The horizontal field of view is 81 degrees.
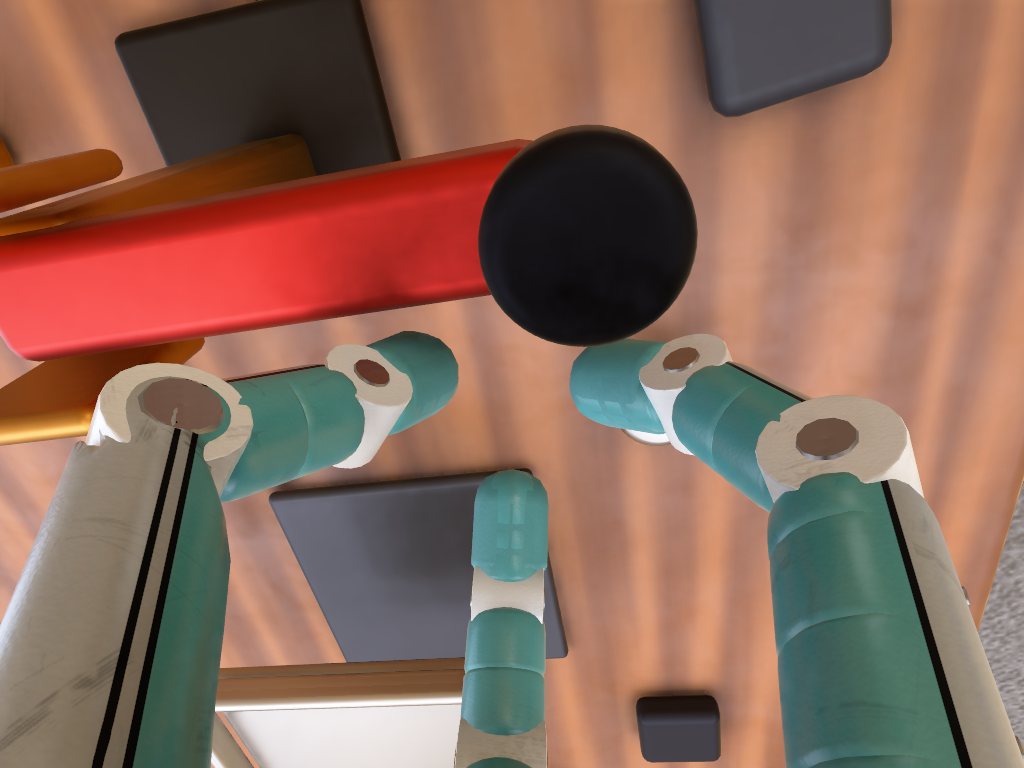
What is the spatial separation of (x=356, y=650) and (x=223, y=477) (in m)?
0.327

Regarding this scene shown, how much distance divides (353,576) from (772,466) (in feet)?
0.974

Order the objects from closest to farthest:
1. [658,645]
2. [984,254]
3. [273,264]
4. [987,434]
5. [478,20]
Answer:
[273,264] → [478,20] → [984,254] → [987,434] → [658,645]

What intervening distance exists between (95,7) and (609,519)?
0.974 feet

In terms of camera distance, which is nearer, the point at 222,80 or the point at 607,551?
the point at 222,80

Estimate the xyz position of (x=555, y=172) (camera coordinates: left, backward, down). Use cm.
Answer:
(-0.5, -7.4, -2.6)

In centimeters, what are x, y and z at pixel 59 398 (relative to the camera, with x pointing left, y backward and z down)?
(8.7, -11.4, 0.3)

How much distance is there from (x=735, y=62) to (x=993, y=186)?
4.37 inches

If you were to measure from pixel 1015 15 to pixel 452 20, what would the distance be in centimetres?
18.0

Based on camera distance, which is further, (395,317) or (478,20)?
(395,317)

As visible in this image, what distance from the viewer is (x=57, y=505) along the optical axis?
63 mm

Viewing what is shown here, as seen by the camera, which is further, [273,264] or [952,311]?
[952,311]

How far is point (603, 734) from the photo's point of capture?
399mm

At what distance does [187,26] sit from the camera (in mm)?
200

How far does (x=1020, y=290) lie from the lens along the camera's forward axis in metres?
0.231

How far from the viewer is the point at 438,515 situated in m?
0.302

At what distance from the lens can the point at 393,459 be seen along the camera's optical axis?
297mm

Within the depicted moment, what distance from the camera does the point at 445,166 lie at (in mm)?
95

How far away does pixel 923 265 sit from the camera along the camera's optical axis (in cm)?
22.9

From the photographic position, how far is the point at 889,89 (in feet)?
0.660

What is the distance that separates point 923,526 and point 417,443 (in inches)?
9.63

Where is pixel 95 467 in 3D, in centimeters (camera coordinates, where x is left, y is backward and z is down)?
(4.6, -6.5, 0.9)

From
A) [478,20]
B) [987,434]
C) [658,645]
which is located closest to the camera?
[478,20]
